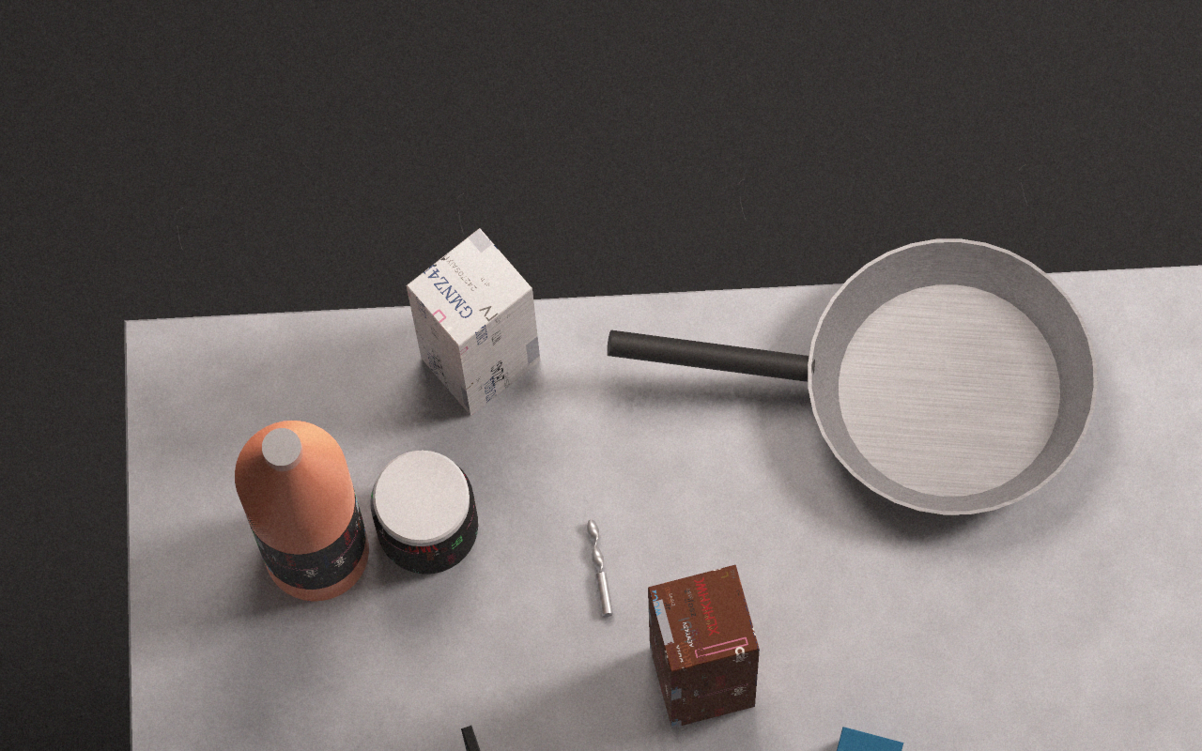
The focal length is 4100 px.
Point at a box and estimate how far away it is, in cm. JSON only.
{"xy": [474, 321], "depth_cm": 326.5}
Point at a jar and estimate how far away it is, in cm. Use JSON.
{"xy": [424, 512], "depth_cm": 332.3}
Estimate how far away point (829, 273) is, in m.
4.241
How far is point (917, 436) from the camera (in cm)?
343.1
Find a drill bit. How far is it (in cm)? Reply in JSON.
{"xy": [600, 574], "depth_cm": 339.5}
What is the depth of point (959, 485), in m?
3.417
